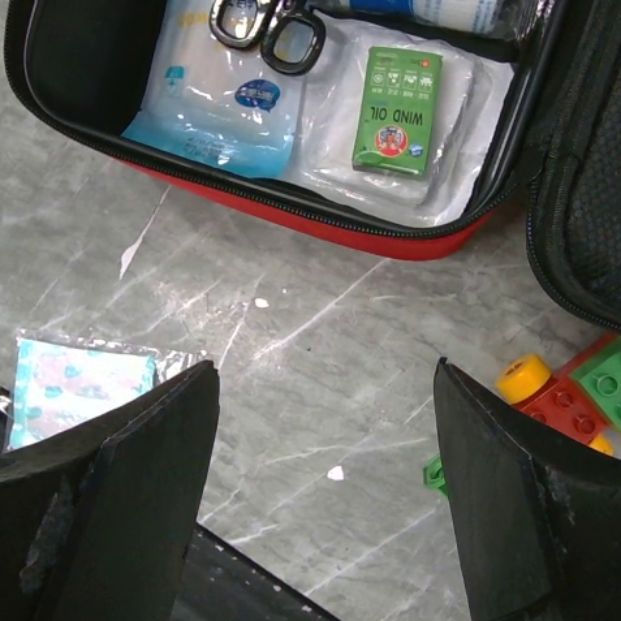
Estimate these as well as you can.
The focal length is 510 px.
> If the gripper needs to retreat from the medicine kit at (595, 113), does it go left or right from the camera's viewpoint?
left
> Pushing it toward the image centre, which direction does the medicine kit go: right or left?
left
